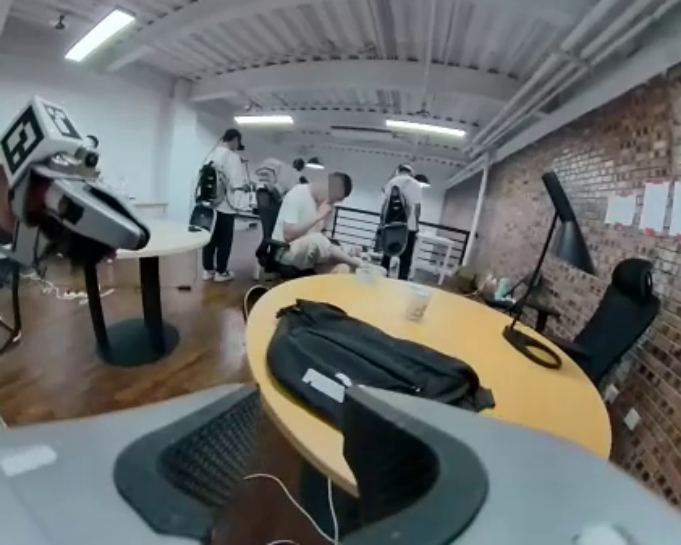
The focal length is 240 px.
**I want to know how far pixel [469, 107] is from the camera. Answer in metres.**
Roughly 3.32 m.

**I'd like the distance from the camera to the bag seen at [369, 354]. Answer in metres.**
It's about 0.41 m away.

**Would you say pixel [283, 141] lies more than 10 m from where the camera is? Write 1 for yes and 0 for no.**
0

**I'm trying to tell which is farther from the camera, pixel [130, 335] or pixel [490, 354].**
Pixel [130, 335] is more distant.

